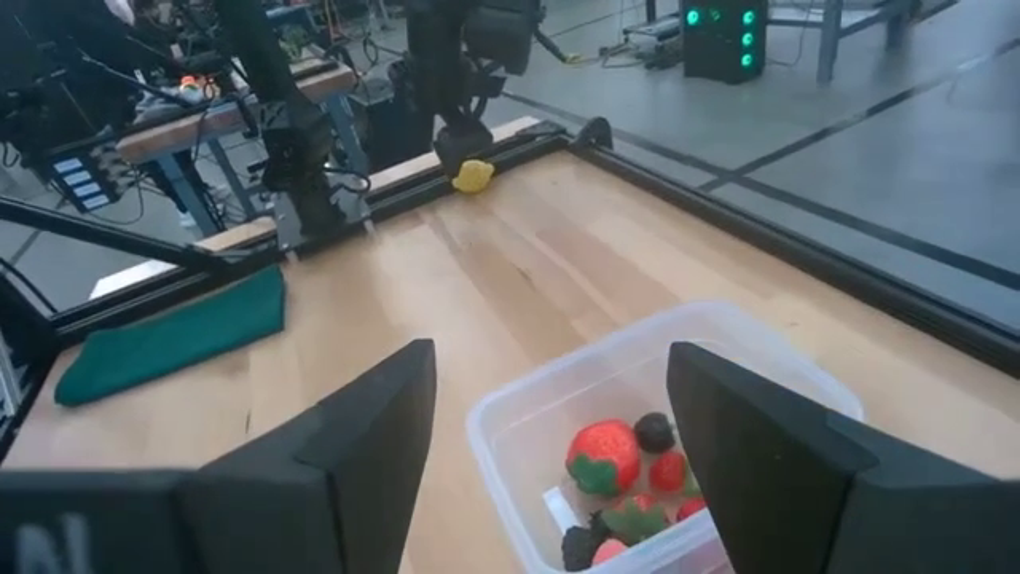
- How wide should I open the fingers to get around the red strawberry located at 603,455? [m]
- Around 0.044m
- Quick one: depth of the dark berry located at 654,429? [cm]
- Around 33.5cm
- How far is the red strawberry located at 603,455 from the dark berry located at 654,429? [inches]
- Around 2.0in
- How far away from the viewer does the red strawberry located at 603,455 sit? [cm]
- Around 30.3cm
